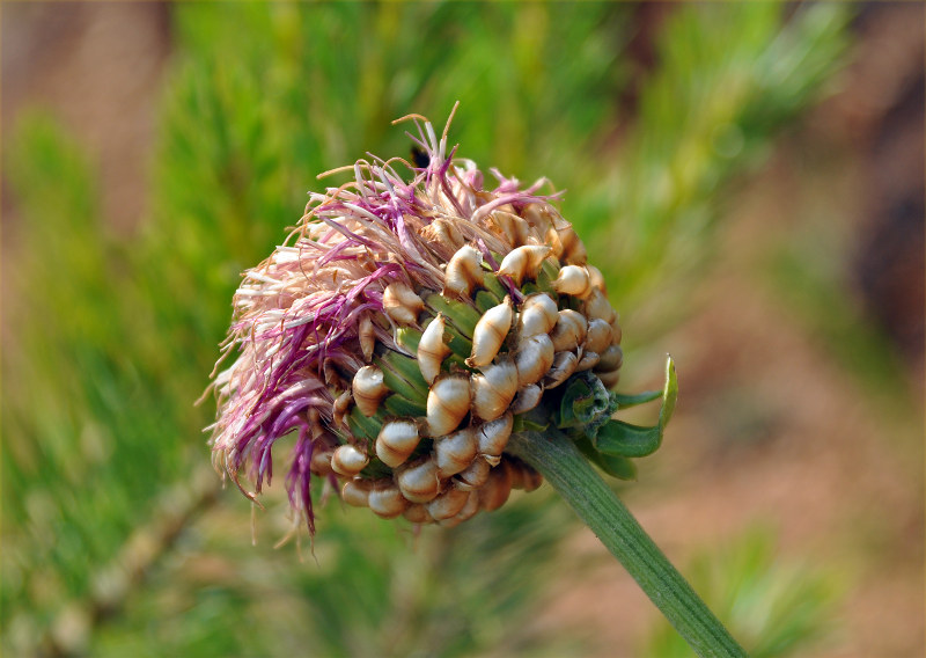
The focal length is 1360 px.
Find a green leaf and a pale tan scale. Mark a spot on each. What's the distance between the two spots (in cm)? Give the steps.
Green leaf: pixel (636, 433), depth ~ 15.9 cm
Pale tan scale: pixel (491, 334), depth ~ 15.2 cm
Offset in the image plane ~ 2.1 cm
Depth offset = 15.9 - 15.2 = 0.7 cm
Total distance = sqrt(offset in the image plane**2 + depth offset**2) = sqrt(2.1**2 + 0.7**2) = 2.2 cm
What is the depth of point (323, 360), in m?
0.16
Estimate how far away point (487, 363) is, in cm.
15.3
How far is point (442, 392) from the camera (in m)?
0.15
